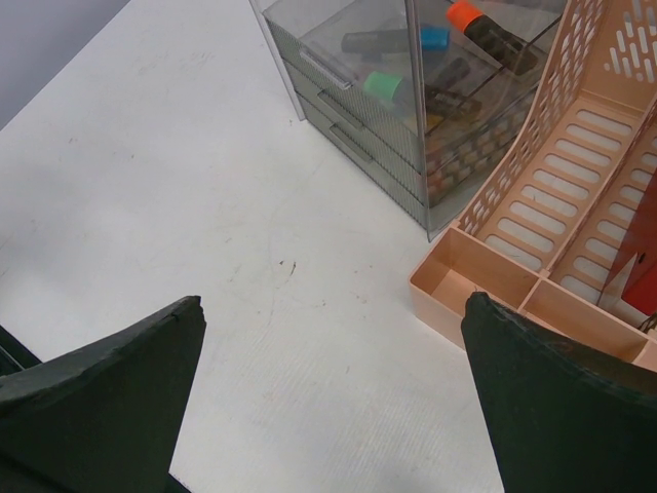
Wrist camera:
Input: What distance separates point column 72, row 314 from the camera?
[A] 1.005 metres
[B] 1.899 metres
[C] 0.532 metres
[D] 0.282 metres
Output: C
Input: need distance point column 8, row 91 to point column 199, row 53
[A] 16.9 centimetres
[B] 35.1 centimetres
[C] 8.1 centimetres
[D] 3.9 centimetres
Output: B
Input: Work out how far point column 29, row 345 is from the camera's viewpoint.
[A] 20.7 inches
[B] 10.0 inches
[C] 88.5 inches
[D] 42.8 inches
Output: A
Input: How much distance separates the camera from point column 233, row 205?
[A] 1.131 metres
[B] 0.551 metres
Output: B
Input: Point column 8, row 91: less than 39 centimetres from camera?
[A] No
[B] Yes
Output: A
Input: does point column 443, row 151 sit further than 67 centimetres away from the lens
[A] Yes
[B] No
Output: B
